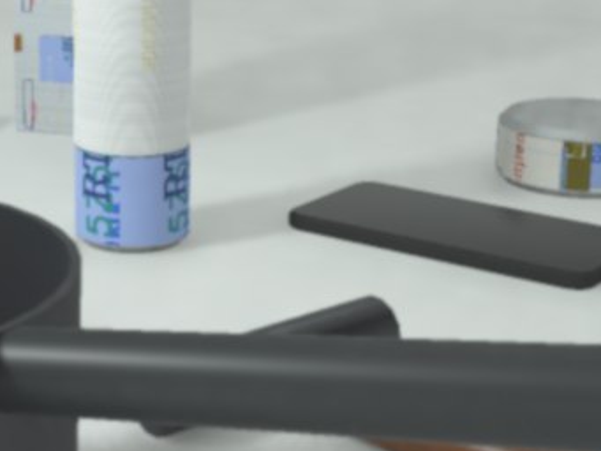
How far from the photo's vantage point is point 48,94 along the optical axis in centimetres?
101.5

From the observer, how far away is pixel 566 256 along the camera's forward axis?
0.798m

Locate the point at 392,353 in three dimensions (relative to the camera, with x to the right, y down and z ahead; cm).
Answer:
(1.9, 2.7, 38.1)

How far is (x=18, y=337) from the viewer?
1.432ft

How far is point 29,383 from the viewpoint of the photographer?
16.89 inches

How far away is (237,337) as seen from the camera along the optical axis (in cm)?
40.6

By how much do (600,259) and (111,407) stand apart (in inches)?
16.37

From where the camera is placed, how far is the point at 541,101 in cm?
97.1

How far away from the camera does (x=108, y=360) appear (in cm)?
41.7

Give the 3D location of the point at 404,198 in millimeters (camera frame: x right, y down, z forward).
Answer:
(51, -13, 881)

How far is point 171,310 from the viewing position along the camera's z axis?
740 millimetres

